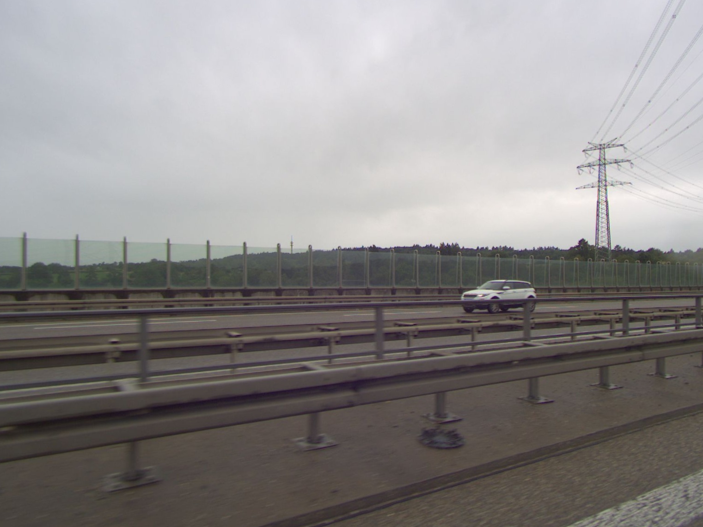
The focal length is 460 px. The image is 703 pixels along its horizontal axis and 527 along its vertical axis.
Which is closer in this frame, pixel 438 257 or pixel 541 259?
pixel 438 257

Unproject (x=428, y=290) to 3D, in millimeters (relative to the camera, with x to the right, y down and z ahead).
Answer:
(5403, 1791, 31795)

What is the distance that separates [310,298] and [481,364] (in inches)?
867

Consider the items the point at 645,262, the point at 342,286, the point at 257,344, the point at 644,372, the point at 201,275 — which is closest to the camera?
the point at 257,344

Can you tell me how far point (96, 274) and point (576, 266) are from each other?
37297mm

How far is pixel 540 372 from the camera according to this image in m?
4.51

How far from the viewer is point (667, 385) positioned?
18.8ft

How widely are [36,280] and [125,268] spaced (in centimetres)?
366

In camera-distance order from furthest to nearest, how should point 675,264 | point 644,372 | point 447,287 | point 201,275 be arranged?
point 675,264
point 447,287
point 201,275
point 644,372

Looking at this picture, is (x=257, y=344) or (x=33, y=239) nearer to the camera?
(x=257, y=344)

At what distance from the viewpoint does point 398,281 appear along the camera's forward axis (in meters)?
30.7

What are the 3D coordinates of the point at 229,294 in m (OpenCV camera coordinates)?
(-6.61, 1.63, 24.71)

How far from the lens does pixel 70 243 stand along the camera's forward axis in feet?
69.6

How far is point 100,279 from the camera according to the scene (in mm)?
21806

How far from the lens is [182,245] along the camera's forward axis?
78.0 ft

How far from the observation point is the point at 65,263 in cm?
2112

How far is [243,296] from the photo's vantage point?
23.9 metres

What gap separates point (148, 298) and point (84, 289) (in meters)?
2.92

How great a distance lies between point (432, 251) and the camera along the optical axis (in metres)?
32.3

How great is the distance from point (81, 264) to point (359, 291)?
1524cm

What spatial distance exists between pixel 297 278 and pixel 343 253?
11.2 feet

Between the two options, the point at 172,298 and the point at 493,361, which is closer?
the point at 493,361

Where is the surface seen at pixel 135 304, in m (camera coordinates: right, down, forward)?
(-10.59, 1.95, 22.39)
